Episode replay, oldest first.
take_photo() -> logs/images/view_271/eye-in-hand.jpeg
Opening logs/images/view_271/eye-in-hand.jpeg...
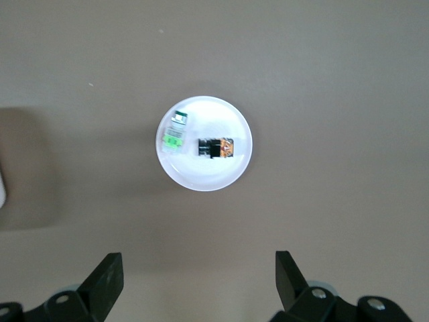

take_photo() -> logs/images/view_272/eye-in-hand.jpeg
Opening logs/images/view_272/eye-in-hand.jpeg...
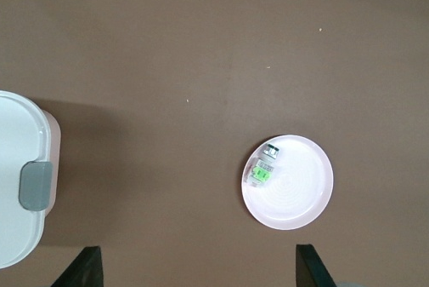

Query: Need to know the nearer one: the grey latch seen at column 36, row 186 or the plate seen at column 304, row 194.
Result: It looks like the grey latch is nearer.
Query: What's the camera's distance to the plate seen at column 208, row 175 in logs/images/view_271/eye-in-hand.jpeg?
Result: About 530 mm.
